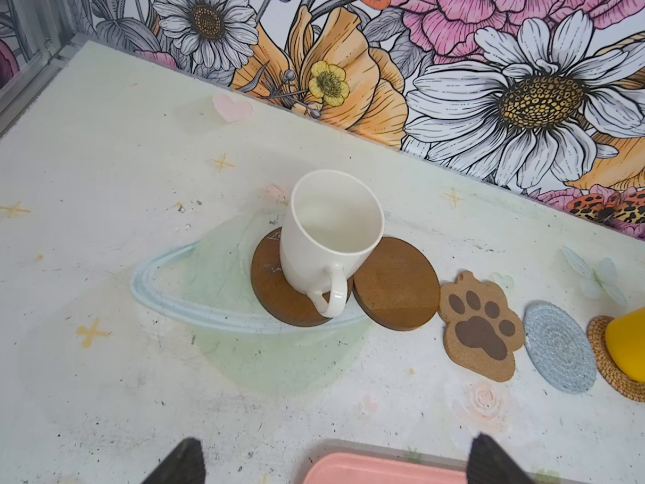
Does the camera see the point at (265,330) from a shorter distance than the point at (606,129)? True or false?
=> true
distance from the cream cup located at (330,234) to the point at (115,319)? I need it in centimetres. Leave out the unit.
=> 20.4
Is the point at (335,18) at a shallower depth than the point at (124,448)? True or false?
=> false
